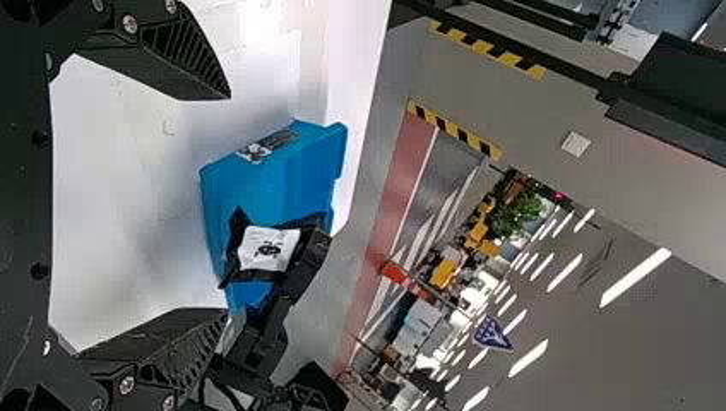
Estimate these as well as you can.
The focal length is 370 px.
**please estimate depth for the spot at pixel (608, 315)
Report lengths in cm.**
424.2cm

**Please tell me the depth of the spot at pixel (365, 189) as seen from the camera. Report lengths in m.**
3.065m

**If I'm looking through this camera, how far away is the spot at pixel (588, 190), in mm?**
2308mm

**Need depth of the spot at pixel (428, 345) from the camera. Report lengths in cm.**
798.9cm

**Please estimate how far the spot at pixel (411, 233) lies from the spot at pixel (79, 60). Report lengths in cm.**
497.4cm

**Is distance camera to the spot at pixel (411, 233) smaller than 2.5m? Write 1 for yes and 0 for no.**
0

